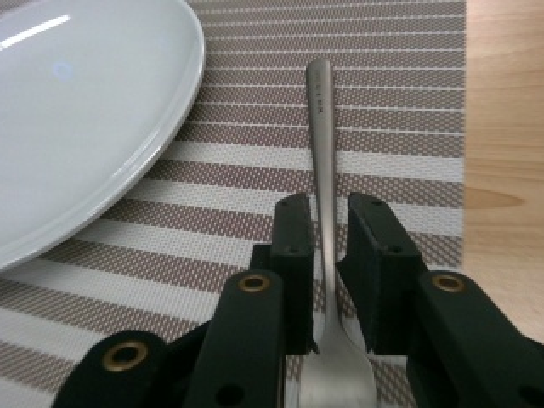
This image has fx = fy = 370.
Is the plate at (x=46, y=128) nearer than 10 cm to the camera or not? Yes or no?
no
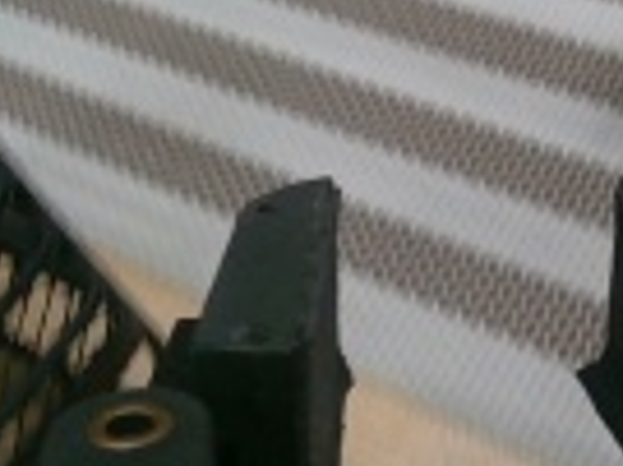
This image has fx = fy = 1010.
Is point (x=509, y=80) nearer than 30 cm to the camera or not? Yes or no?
yes
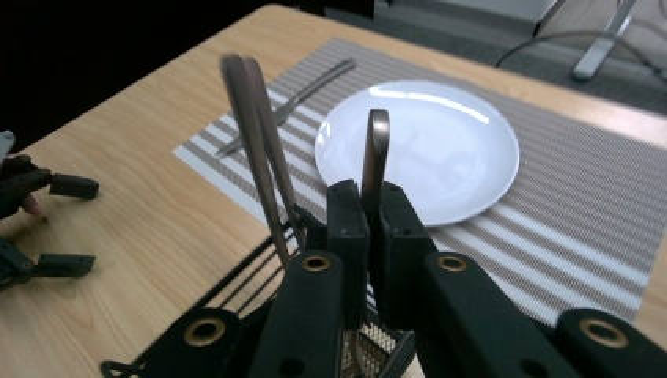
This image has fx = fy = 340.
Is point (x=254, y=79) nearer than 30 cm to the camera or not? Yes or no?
yes
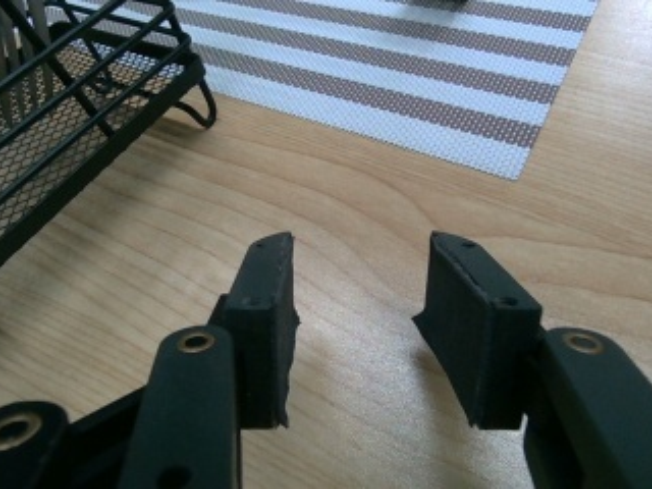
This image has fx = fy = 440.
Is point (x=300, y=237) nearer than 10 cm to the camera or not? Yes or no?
no
